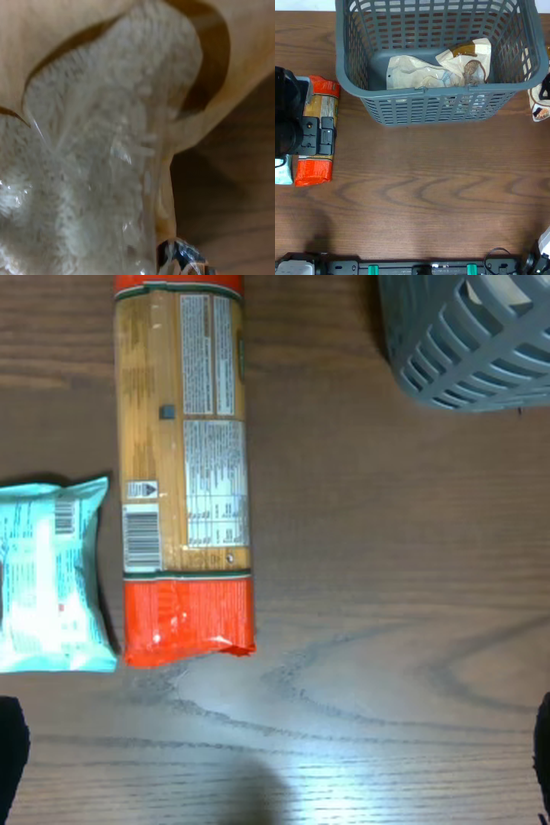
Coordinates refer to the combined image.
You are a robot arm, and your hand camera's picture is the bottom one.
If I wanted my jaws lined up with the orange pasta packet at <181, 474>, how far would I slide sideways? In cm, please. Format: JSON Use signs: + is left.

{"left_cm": 4.9}

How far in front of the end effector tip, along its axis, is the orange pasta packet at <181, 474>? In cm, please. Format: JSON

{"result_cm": 23.0}

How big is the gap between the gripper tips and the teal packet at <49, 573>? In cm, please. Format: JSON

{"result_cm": 25.4}

